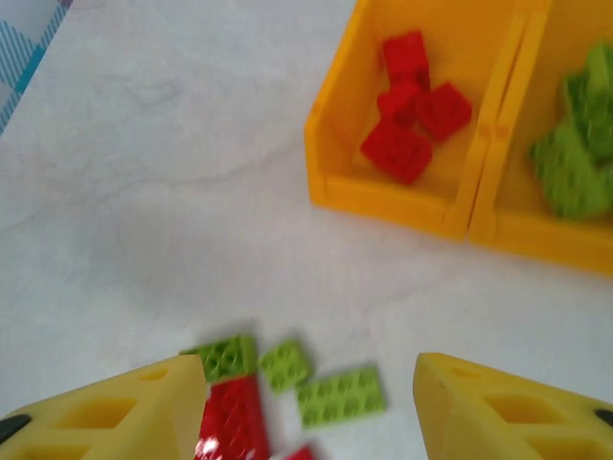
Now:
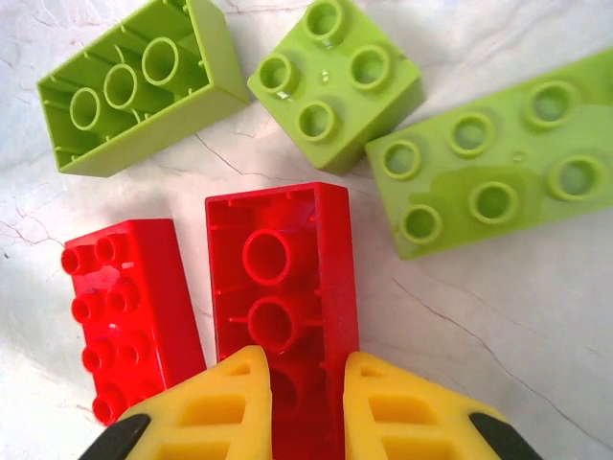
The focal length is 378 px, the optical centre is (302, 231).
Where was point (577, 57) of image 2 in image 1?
[359, 364]
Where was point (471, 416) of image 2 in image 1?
on the gripper
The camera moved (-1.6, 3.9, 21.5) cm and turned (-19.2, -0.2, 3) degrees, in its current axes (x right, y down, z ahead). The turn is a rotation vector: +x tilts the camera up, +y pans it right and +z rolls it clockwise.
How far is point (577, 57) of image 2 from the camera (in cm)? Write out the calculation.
Same point in image 1: (359, 364)
Lens distortion: small
Corrected for the turn = (359, 364) rotated by (19.2, 0.2, -3) degrees = (360, 229)
Parallax in x = 360 − 577 = -217 px
Pixels from centre = 360 − 302 = 58 px
Depth = (focal length × move right − pixels from centre × move ahead) ÷ parallax = (378 × (-1.6) − 58 × 21.5) ÷ (-217) = (-604.8 − 1247) ÷ (-217) = -1851.8 ÷ (-217) = 8.5 cm
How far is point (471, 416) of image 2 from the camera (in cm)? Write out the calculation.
Same point in image 1: it moves with the camera, so can't triangulate
Depth by eye ≈ 6.1 cm
